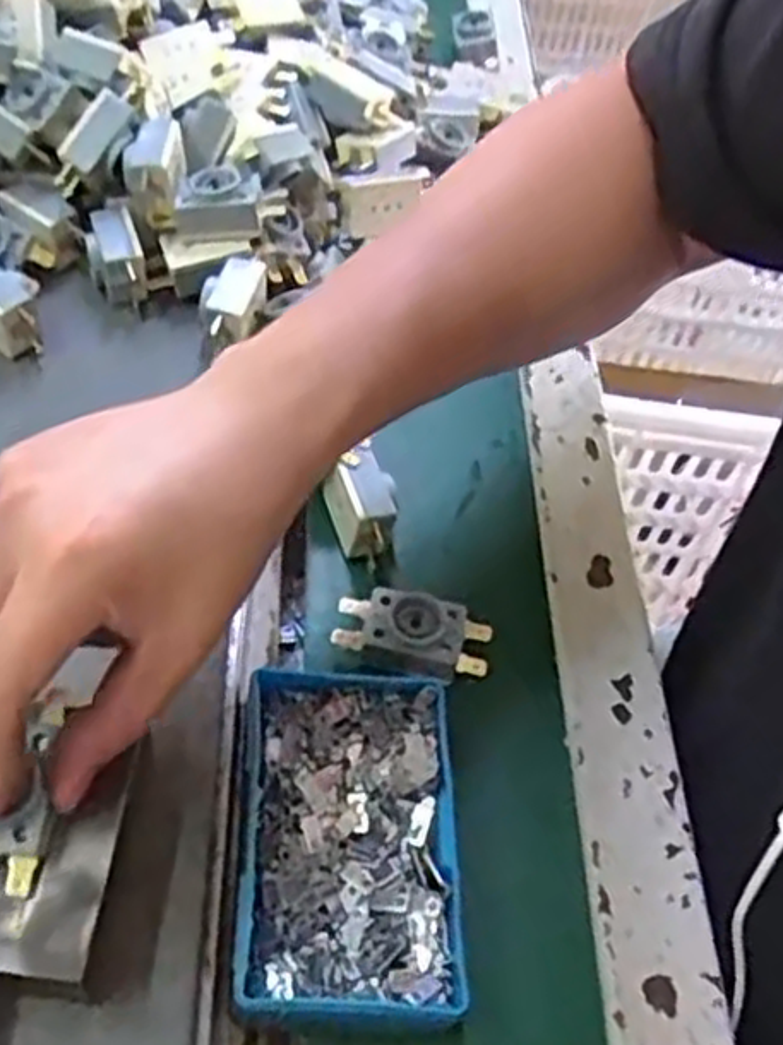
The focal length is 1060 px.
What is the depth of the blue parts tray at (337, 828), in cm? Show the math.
Opposite edges: (350, 674), (350, 1029)
Actual size ≈ 11.9 cm
Size in pixels = 1029 − 674 = 355 px
Depth = focal length × actual size / size in pixels = 1060 × 11.9 / 355 = 35.5 cm
